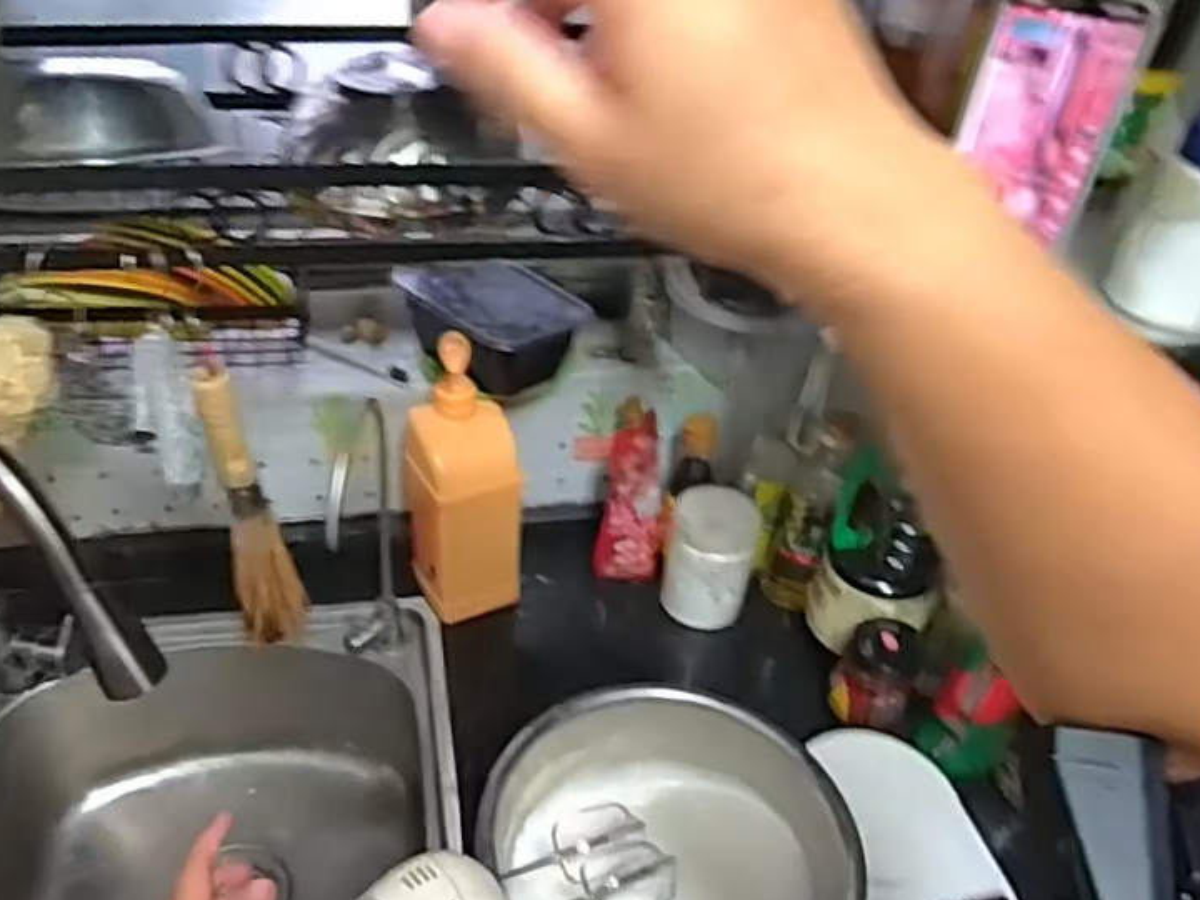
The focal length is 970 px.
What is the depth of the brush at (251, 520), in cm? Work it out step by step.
Edges: (203, 364), (284, 641)
Real span across the line of sight: about 21.7 cm
Span in pixels = sqrt((284 - 203)^2 + (641 - 364)^2) = 289 px
Distance = focal length * real span / span in pixels = 970 * 21.7 / 289 = 72.8 cm
